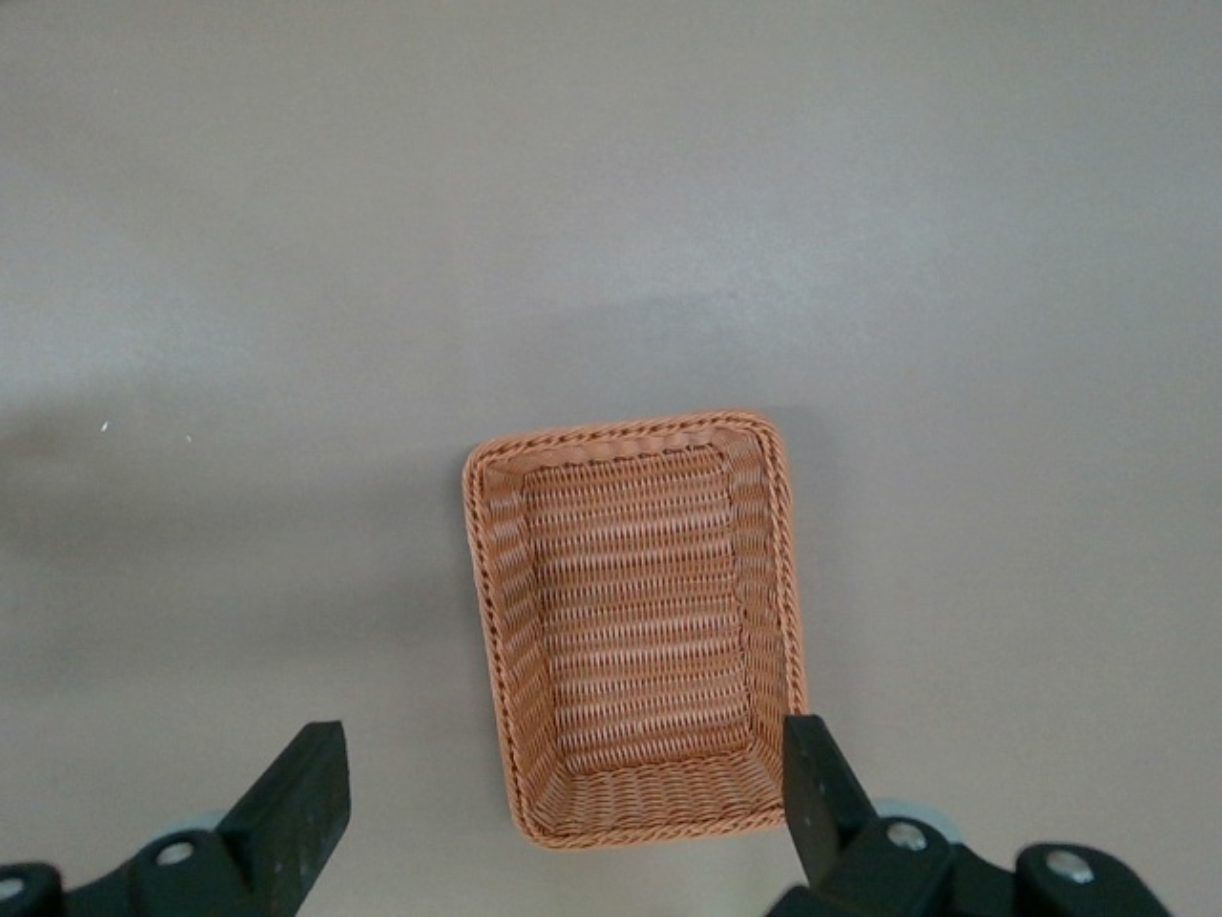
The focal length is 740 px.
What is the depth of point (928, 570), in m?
0.619
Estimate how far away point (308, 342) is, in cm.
60.7
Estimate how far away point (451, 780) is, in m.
0.653
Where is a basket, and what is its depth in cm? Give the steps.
Pixel: (634, 543)
Opposite edges: (618, 424), (665, 838)
Size in the image = sqrt((665 - 618)^2 + (838 - 424)^2) = 417 px
Real size: about 33.6 cm
Distance = focal length * real size / size in the image = 740 * 33.6 / 417 = 59.6 cm
